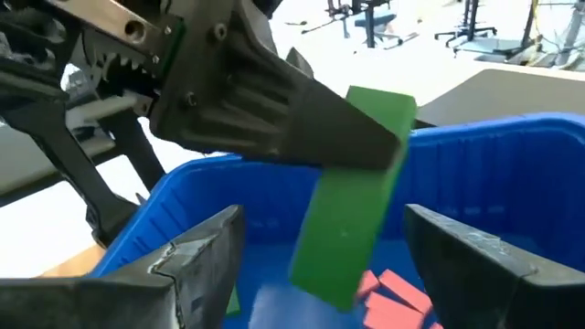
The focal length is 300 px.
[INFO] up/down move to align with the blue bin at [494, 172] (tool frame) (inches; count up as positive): -3.4
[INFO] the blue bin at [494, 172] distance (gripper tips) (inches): 14.6
